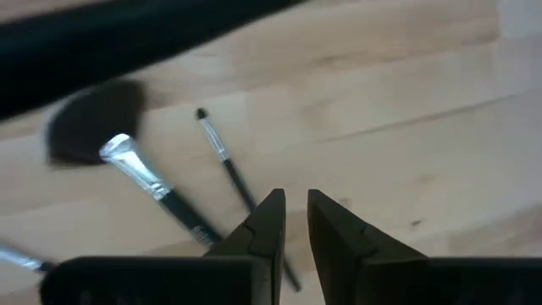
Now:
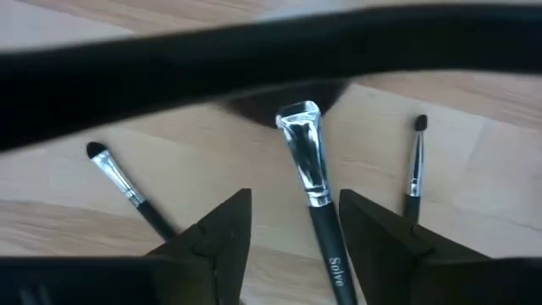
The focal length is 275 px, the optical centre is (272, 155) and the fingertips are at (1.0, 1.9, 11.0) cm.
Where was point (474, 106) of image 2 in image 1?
[231, 88]
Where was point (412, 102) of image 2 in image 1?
[191, 104]
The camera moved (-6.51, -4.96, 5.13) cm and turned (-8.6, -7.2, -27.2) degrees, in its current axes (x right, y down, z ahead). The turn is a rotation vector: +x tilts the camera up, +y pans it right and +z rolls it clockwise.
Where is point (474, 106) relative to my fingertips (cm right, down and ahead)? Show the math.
Match in image 1: (231, 88)
Lens distortion: small
Without the rotation = (231, 88) rotated by (8.6, 7.2, 27.2) degrees = (310, 40)
Shift in x = 310 − 474 = -164 px
Pixels from centre = 310 − 272 = 38 px
Depth = (focal length × move right − pixels from centre × move ahead) / shift = (275 × (-6.51) − 38 × 5.13) / (-164) = (-1790.25 − 194.94) / (-164) = -1985.19 / (-164) = 12.1 cm
Right of the camera = (x − centre x) × depth / focal length = (474 − 272) × 12.1 / 275 = 8.9 cm
Down from the camera = (y − centre y) × depth / focal length = (106 − 155) × 12.1 / 275 = -2.2 cm
From the fingertips = (right, down, depth) − fingertips = (8.9, -2.2, 12.1) − (1.0, 1.9, 11.0) = (7.9, -4.1, 1.1) cm
Between the fingers? no
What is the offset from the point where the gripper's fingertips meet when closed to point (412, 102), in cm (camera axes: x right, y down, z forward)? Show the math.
Match in image 1: (191, 104)
Lens distortion: small
Without the rotation = (191, 104) rotated by (8.6, 7.2, 27.2) degrees = (266, 38)
Shift in x = 266 − 412 = -146 px
Pixels from centre = 266 − 272 = -6 px
Depth = (focal length × move right − pixels from centre × move ahead) / shift = (275 × (-6.51) − (-6) × 5.13) / (-146) = (-1790.25 − (-30.78)) / (-146) = -1759.47 / (-146) = 12.1 cm
Right of the camera = (x − centre x) × depth / focal length = (412 − 272) × 12.1 / 275 = 6.2 cm
Down from the camera = (y − centre y) × depth / focal length = (102 − 155) × 12.1 / 275 = -2.3 cm
From the fingertips = (right, down, depth) − fingertips = (6.2, -2.3, 12.1) − (1.0, 1.9, 11.0) = (5.2, -4.2, 1.1) cm
Between the fingers? no
